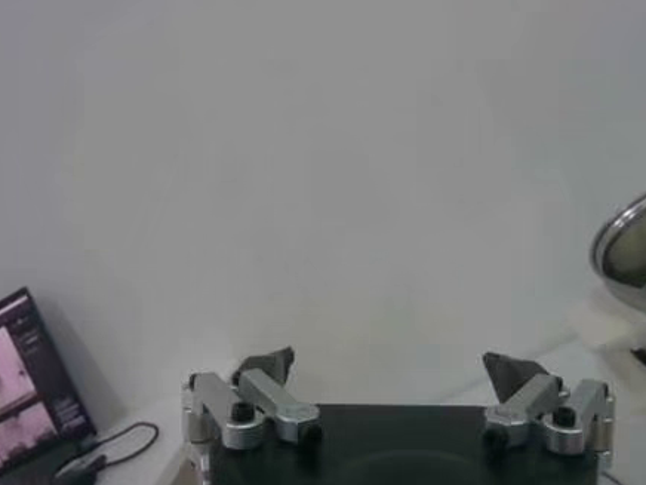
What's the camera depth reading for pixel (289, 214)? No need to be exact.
72cm.
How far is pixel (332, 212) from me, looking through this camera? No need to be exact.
71cm.
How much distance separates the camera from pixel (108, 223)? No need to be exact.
77cm.
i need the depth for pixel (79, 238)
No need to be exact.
79cm.
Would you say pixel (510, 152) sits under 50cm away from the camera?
No.
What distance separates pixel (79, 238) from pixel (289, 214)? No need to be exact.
33cm.
